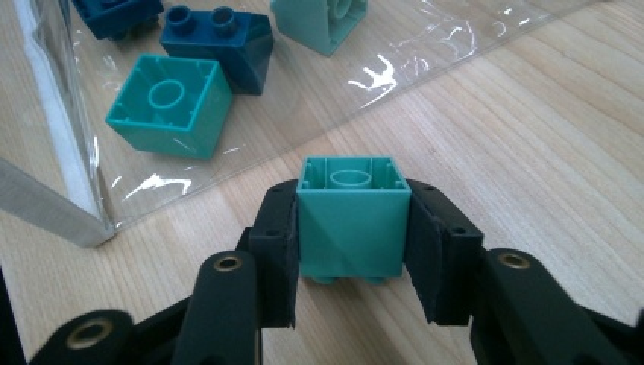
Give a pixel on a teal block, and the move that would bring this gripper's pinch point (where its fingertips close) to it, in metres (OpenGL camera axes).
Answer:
(350,221), offset (-0.002, -0.003, 0.029)

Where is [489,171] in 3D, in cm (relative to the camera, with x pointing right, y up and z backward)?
(6.3, 0.4, -12.3)

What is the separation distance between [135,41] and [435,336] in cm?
17.7

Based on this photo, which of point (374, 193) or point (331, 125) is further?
point (331, 125)

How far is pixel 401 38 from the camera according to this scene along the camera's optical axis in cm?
14.7

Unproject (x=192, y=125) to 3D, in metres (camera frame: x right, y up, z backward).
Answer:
(-0.043, 0.019, -0.110)

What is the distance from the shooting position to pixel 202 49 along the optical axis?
11.9 centimetres

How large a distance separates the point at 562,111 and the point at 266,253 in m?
0.130

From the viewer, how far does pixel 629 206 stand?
0.377 feet

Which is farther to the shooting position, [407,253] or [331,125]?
[331,125]

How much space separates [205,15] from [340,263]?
0.101m

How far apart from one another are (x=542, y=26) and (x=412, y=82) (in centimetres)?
6.6

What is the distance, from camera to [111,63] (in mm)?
153

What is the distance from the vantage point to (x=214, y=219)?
4.84 inches

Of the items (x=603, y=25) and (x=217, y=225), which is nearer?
(x=217, y=225)

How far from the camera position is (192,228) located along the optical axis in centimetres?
12.2

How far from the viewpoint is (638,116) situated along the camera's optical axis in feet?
0.416

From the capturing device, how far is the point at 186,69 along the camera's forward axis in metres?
0.122
